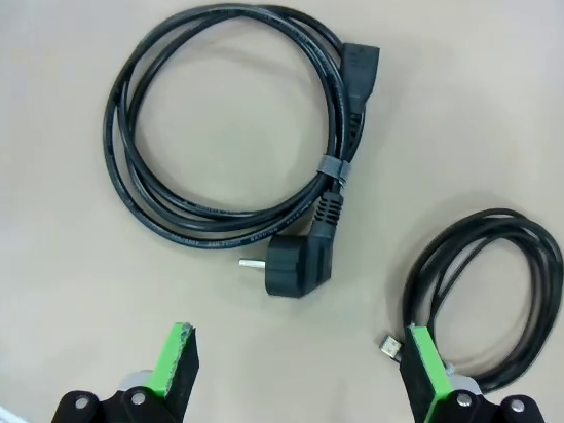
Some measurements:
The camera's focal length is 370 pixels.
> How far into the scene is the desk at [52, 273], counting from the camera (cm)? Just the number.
22.5
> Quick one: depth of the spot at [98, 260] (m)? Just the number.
0.227
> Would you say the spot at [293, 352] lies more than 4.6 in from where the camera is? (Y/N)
Y
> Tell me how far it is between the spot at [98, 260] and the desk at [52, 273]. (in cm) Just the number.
4.0
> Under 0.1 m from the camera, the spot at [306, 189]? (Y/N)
N
